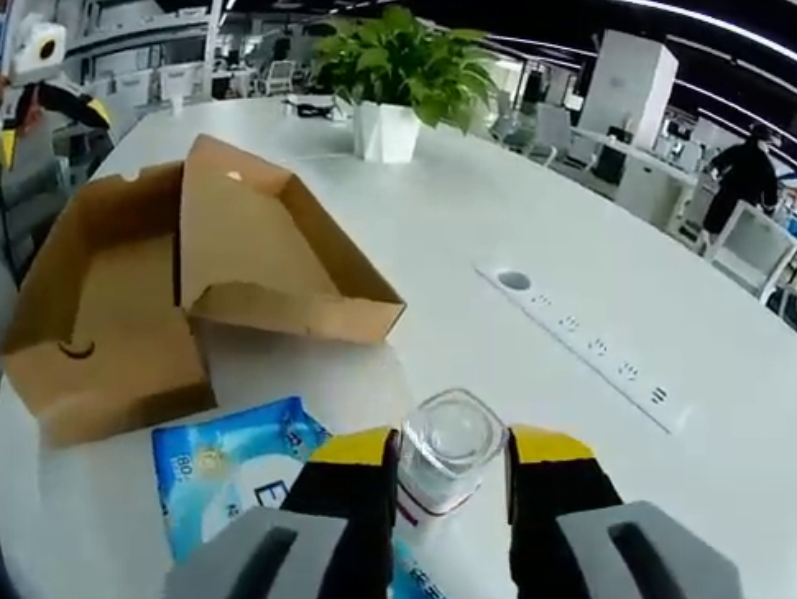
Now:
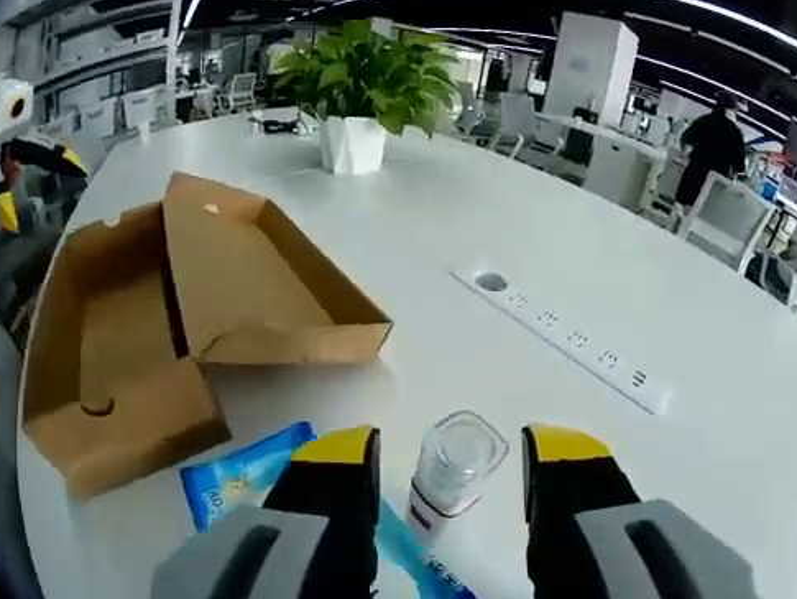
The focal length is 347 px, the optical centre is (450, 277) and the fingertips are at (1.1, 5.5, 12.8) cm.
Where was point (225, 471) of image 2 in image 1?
[201, 438]
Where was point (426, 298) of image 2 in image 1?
[445, 289]
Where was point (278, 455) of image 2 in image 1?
[261, 429]
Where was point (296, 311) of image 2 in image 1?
[303, 277]
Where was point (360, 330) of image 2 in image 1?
[369, 307]
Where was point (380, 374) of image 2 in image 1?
[387, 359]
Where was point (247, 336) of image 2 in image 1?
[244, 293]
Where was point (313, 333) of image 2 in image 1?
[317, 301]
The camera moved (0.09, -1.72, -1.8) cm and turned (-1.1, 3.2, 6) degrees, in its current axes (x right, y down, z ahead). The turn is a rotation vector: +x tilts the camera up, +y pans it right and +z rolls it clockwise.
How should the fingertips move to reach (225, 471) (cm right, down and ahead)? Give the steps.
Match in image 1: (201, 438)
Lens distortion: too large to triangulate
Depth ≈ 15.1 cm
Right of the camera ≈ -13.5 cm
Down from the camera ≈ 11.7 cm
Offset = (right, down, depth) − fingertips = (-13.5, 11.7, 15.1) − (1.1, 5.5, 12.8) = (-14.6, 6.2, 2.3) cm
Would the fingertips close on that exact spot? no
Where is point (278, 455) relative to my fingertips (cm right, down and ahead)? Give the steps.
Match in image 1: (261, 429)
Lens distortion: too large to triangulate
Depth ≈ 17.5 cm
Right of the camera ≈ -10.7 cm
Down from the camera ≈ 11.0 cm
Offset = (right, down, depth) − fingertips = (-10.7, 11.0, 17.5) − (1.1, 5.5, 12.8) = (-11.8, 5.5, 4.7) cm
Would the fingertips close on that exact spot? no
